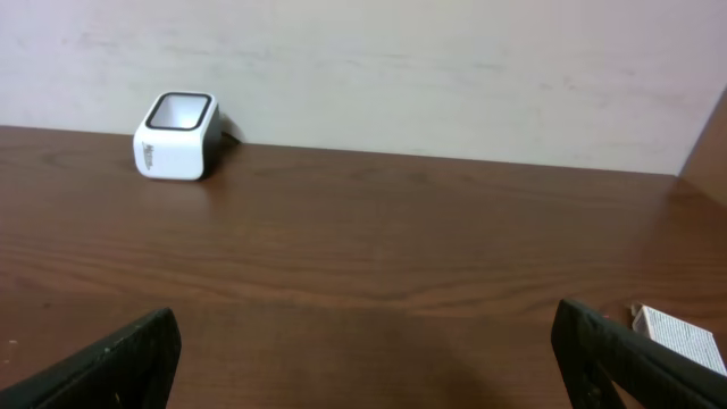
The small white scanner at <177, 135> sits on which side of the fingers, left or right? left
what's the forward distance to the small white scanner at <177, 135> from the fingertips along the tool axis 0.373 metres
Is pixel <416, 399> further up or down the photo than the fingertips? down
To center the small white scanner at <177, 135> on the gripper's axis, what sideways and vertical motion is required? left by 0.228 metres, down by 0.041 metres
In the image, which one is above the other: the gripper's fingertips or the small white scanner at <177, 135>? the small white scanner at <177, 135>
